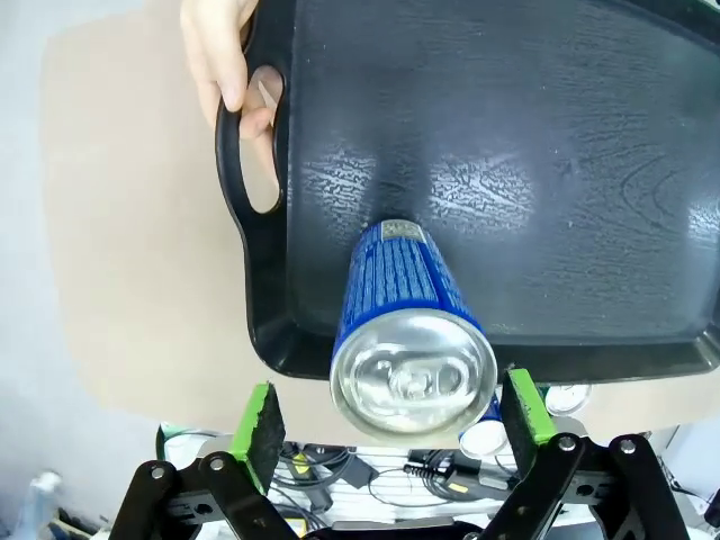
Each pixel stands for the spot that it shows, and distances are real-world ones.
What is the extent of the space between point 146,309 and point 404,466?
544mm

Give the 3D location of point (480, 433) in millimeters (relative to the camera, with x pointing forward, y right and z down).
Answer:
(362, 117, 154)

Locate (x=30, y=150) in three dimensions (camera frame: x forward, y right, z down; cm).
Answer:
(91.6, -101.5, -38.3)

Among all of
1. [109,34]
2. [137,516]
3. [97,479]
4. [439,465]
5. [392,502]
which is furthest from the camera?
[97,479]

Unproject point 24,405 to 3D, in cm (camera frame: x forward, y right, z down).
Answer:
(174.0, -201.1, 78.6)

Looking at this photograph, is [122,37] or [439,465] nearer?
[122,37]

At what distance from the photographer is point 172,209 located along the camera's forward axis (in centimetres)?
45.3

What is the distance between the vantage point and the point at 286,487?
2.414ft

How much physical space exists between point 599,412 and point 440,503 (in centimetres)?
43.3

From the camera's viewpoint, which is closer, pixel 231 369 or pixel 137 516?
pixel 137 516

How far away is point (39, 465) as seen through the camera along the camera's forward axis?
193.0cm

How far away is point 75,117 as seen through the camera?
1.370 ft

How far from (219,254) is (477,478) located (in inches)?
24.78

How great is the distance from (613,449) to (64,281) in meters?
0.66

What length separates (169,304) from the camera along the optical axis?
495 millimetres

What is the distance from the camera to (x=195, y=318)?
1.641 ft

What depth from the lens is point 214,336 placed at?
19.97 inches

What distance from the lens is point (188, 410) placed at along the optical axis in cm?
55.3

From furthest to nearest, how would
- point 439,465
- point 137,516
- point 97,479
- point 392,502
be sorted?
point 97,479 → point 392,502 → point 439,465 → point 137,516

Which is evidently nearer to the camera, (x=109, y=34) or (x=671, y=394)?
(x=109, y=34)

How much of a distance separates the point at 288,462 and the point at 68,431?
6.282 feet

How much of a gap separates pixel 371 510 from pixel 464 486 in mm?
225

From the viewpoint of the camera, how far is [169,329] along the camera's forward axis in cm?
50.8
